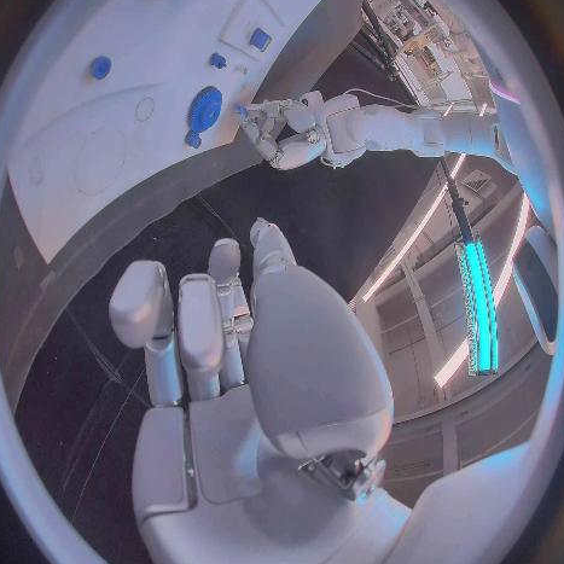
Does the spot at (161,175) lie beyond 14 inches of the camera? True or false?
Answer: False.
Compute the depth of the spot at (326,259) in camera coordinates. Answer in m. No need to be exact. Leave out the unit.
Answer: 1.34
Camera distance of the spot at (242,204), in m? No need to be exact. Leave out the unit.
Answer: 1.07
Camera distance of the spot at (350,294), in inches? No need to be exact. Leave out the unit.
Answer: 60
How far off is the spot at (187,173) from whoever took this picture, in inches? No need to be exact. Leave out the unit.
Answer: 11
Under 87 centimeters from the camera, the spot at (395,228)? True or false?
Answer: False.
